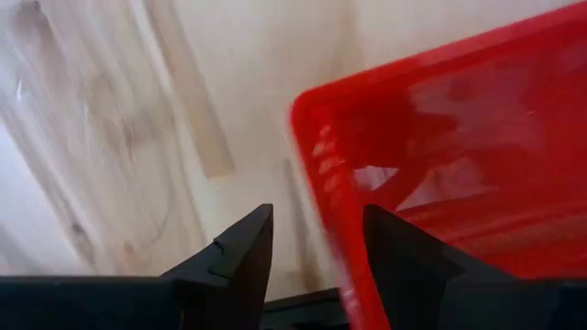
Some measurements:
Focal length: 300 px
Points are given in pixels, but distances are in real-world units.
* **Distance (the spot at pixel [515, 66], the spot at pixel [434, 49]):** 4 cm
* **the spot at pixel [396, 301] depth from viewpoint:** 8 cm
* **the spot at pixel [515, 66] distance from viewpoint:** 13 cm
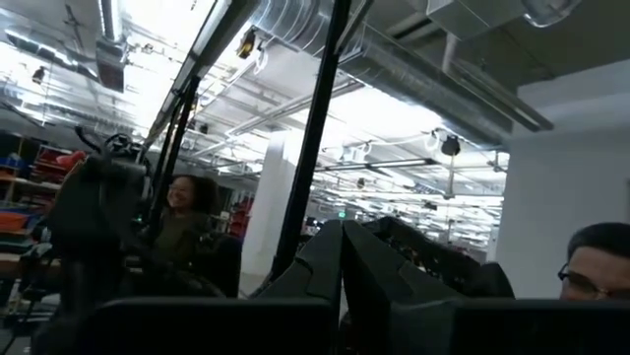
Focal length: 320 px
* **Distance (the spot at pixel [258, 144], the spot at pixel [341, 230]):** 509 cm
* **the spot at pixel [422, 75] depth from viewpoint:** 251 cm
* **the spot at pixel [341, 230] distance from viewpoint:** 9 cm
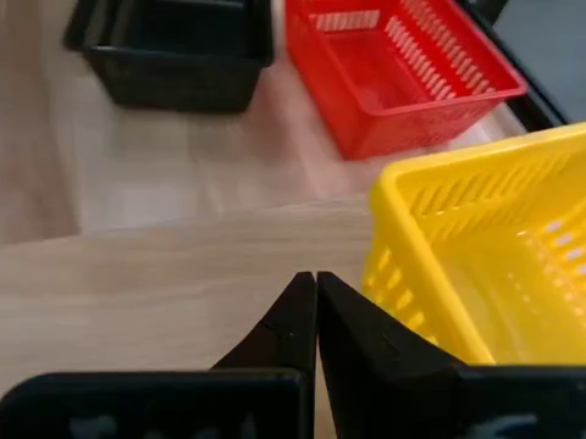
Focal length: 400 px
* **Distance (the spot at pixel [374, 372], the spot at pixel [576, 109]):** 232 cm
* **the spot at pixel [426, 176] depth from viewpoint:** 13 cm
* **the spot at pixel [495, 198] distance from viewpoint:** 17 cm
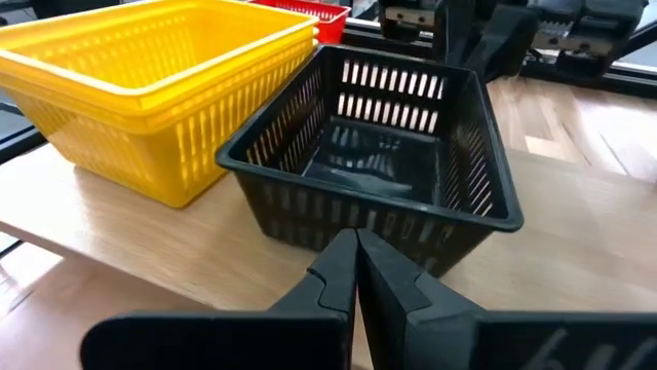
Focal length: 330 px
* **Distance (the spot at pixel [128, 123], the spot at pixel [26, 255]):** 14 cm
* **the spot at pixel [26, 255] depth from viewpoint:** 20 cm
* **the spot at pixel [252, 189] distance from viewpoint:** 14 cm
